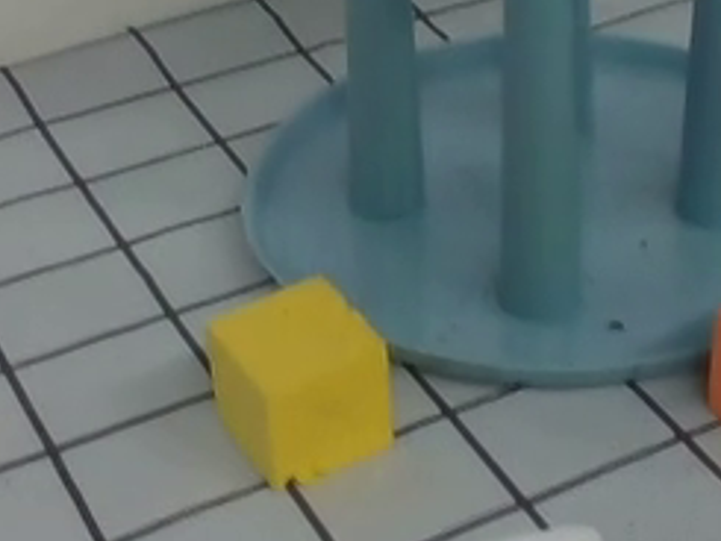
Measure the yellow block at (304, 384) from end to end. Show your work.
Real size ≈ 4.9 cm
Opposite edges: (266, 297), (342, 469)
Size in the image = √((342 − 266)² + (469 − 297)²) = 188 px
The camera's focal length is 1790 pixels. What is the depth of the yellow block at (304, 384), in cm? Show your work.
Depth = focal length × real size ÷ size in the image = 1790 × 4.9 ÷ 188 = 46.7 cm
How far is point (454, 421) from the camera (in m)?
0.479
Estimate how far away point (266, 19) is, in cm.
69.5
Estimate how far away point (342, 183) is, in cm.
57.1
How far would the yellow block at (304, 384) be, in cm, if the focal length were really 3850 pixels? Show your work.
Depth = focal length × real size ÷ size in the image = 3850 × 4.9 ÷ 188 = 100.3 cm
